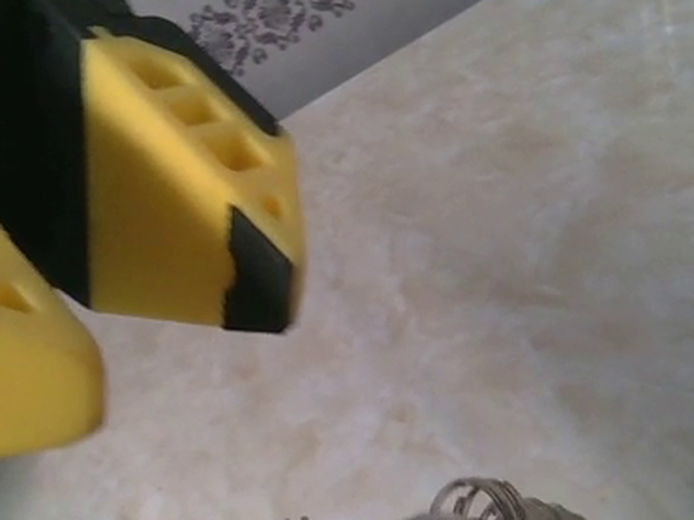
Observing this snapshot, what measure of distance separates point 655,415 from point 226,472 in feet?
0.724

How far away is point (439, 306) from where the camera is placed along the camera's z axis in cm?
43.4

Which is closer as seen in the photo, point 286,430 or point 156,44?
point 156,44

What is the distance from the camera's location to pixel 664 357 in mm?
355

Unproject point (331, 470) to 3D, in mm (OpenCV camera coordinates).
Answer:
(-8, 109, 375)

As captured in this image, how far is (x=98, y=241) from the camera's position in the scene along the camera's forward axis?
0.148 m

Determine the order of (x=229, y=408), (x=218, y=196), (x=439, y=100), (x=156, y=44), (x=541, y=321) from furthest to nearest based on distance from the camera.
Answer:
(x=439, y=100)
(x=229, y=408)
(x=541, y=321)
(x=156, y=44)
(x=218, y=196)

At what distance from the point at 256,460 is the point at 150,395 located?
4.28 inches

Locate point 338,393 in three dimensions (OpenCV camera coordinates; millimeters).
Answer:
(-5, 75, 413)

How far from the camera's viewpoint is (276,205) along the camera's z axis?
12.5 centimetres

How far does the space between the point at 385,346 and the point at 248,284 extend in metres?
0.309

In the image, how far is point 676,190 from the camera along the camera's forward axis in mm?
433

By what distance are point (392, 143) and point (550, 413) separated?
0.937 feet

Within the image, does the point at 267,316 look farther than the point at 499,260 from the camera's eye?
No

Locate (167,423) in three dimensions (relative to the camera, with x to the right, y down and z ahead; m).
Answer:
(-0.111, 0.101, 0.444)

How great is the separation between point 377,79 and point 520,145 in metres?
0.192

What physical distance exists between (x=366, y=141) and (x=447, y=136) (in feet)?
0.226

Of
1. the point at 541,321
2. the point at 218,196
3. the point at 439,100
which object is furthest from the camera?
the point at 439,100

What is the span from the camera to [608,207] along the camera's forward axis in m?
0.443

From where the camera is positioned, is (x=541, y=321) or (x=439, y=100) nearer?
(x=541, y=321)

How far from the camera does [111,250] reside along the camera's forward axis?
0.480 feet

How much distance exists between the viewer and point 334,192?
0.561 meters

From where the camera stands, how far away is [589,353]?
0.372m
